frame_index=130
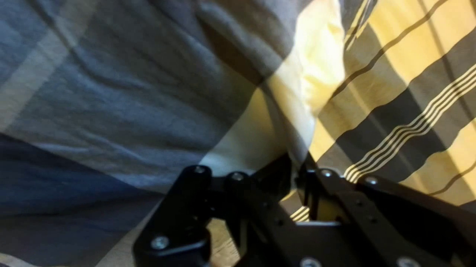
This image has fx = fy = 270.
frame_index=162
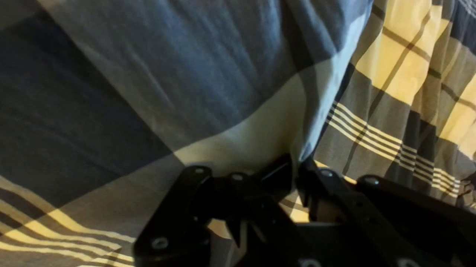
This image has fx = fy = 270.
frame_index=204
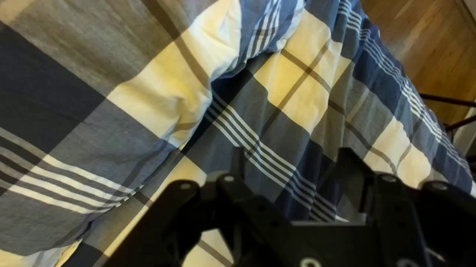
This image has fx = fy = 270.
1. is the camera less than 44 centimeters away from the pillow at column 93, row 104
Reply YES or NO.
YES
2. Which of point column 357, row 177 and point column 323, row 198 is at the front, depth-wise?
point column 357, row 177
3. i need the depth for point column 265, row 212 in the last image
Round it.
I'd say 9 centimeters.
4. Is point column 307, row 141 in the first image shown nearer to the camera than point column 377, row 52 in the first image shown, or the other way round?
Looks like point column 307, row 141 in the first image shown.
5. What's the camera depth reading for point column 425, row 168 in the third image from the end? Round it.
Maybe 53 centimeters.
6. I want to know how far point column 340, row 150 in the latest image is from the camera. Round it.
I'd estimate 16 centimeters.
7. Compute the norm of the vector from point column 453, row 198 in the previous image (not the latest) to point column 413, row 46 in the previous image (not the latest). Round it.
Close to 36 centimeters.
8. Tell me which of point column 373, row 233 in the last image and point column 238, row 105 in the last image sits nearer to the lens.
Point column 373, row 233 in the last image is nearer the lens.
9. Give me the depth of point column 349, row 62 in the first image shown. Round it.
Around 43 centimeters.
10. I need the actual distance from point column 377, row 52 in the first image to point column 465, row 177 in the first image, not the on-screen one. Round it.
About 35 centimeters, straight-line.
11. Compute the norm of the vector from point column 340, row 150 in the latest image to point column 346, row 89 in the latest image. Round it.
I'd say 35 centimeters.
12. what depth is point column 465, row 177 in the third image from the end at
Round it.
Point column 465, row 177 in the third image from the end sits about 56 centimeters away.
